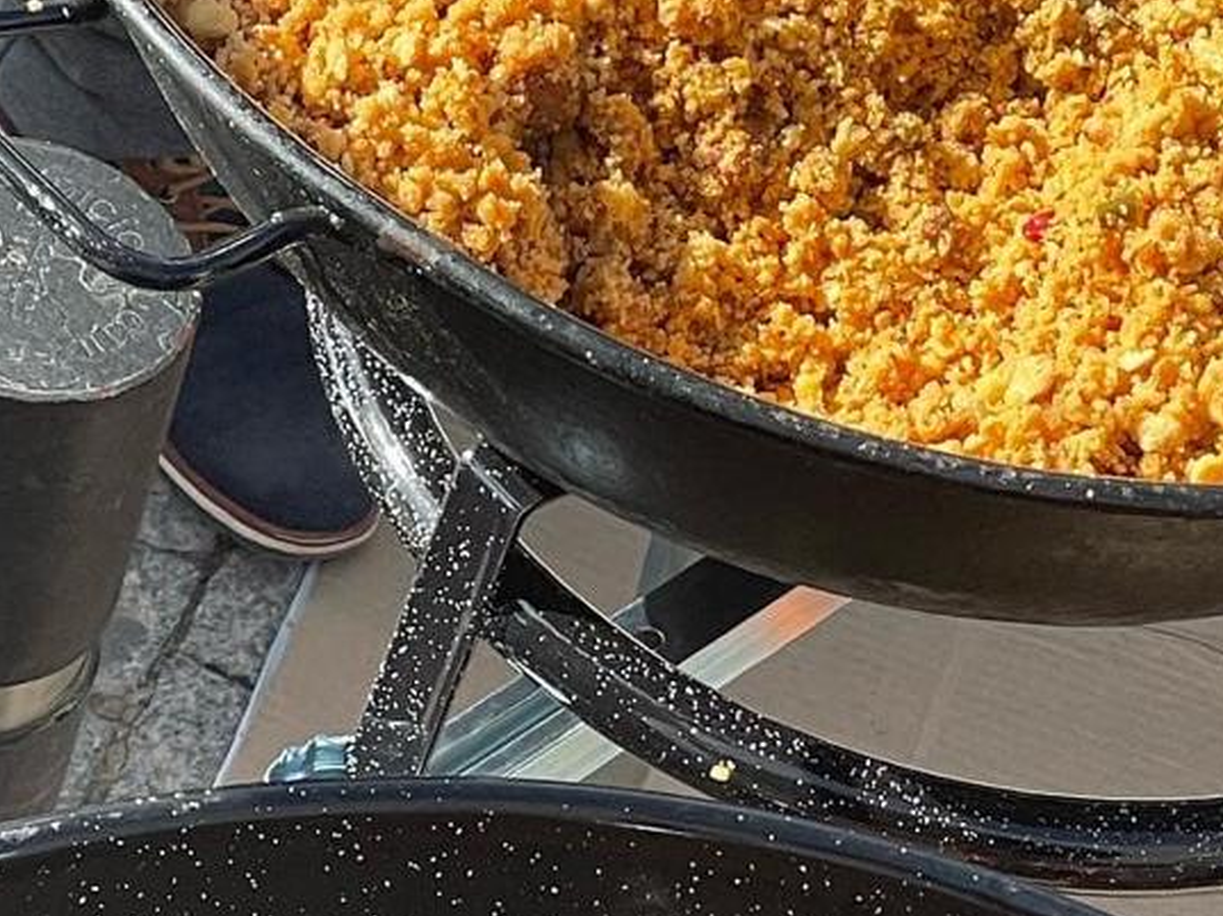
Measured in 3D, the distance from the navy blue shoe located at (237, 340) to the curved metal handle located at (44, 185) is 2.7 feet.
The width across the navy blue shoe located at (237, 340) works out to 0.3 feet.
